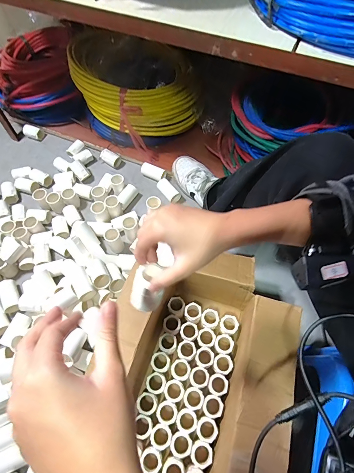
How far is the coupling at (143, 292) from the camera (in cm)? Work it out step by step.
Edges: (153, 263), (143, 312)
Actual span: about 5.9 cm
Span in the image = sqrt((153 - 143)^2 + (312 - 263)^2) = 50 px
Focal length: about 280 px
Depth = focal length * actual span / span in the image = 280 * 5.9 / 50 = 33.0 cm
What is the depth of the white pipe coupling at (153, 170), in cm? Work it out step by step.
Edges: (141, 167), (164, 176)
Actual span: about 7.4 cm
Span in the image = sqrt((164 - 141)^2 + (176 - 167)^2) = 25 px
Depth = focal length * actual span / span in the image = 280 * 7.4 / 25 = 82.9 cm
